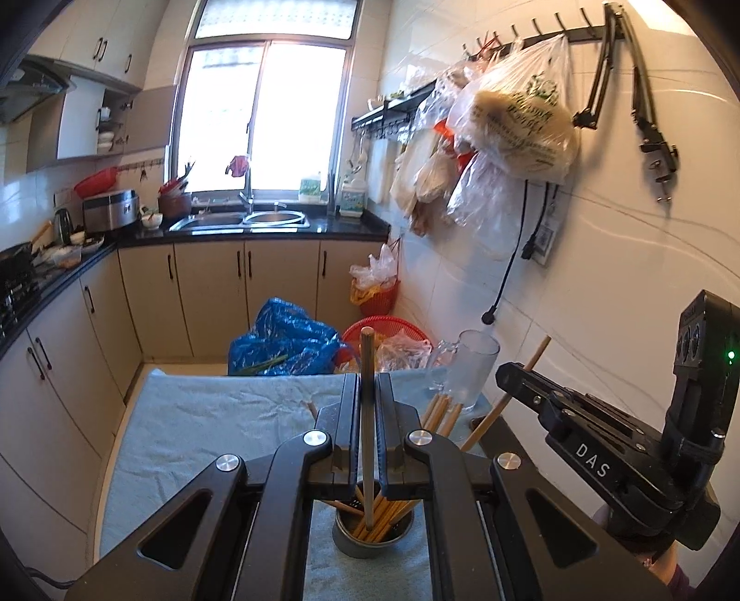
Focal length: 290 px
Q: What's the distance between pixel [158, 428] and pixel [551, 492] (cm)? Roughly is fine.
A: Approx. 53 centimeters
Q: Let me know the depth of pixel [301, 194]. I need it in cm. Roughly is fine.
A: Approx. 171 centimeters
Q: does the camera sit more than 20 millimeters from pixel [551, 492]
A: Yes
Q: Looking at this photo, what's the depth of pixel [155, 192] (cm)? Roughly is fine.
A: Approx. 133 centimeters
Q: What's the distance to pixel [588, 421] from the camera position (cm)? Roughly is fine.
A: Approx. 10 centimeters
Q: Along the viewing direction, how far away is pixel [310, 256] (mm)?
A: Approx. 1345 millimeters
